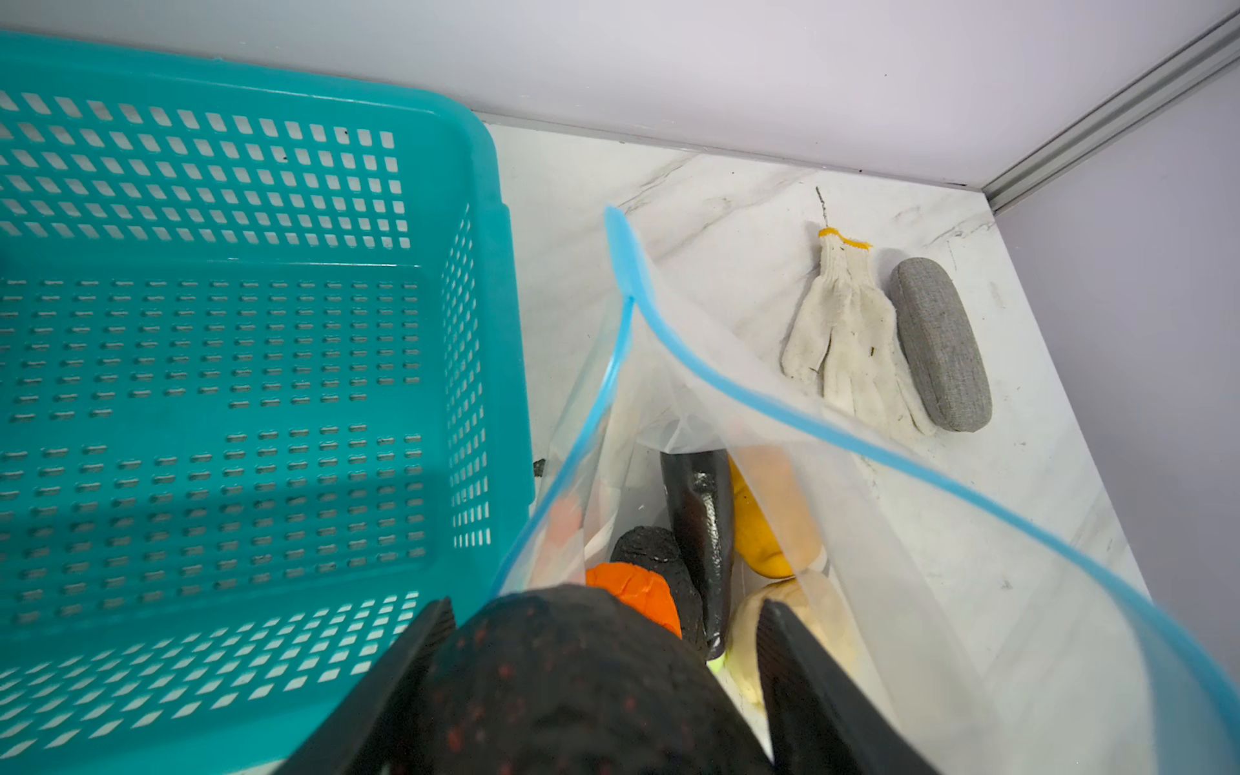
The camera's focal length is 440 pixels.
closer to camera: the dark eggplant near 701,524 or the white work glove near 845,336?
The dark eggplant
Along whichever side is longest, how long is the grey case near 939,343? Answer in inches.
6.3 in
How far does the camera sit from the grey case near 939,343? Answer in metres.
0.395 m
